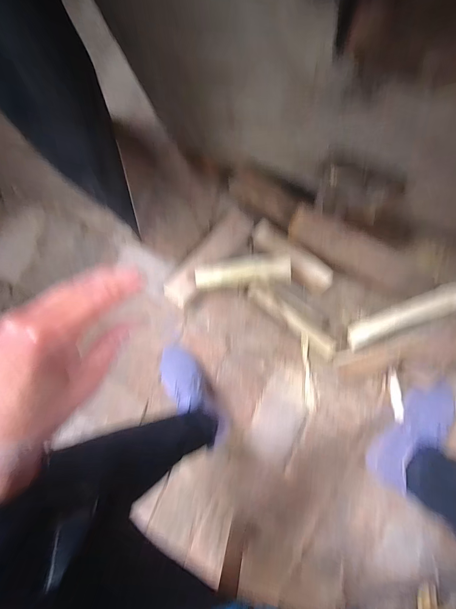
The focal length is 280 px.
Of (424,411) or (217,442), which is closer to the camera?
(424,411)

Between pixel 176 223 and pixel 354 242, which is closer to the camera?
pixel 354 242

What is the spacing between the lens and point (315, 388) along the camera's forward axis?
64.1 cm

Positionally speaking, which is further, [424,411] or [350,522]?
[350,522]

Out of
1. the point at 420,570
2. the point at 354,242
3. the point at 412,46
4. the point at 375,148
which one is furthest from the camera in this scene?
the point at 420,570

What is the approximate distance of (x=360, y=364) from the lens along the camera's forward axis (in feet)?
1.946

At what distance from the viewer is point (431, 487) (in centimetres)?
47.9

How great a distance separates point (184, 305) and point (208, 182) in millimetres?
302

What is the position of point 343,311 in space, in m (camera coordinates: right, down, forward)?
(0.259, 0.016, 0.641)

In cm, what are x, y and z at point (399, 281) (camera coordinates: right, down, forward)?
(34.2, -4.7, 56.9)

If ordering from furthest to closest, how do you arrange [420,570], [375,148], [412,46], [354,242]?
1. [420,570]
2. [354,242]
3. [375,148]
4. [412,46]

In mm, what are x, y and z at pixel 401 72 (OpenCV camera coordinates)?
(188, -251, 307)

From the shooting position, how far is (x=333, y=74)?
33.4 cm

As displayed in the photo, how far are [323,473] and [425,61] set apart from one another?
721mm

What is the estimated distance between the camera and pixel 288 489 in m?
0.659

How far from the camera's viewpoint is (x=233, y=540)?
57.3cm

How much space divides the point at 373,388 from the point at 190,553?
1.921 ft

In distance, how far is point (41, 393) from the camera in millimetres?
167

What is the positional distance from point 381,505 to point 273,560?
286mm

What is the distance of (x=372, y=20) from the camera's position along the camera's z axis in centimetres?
30.5

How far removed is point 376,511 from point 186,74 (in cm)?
93.4

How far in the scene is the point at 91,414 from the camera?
2.224 feet

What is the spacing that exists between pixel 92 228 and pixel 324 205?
22.58 inches
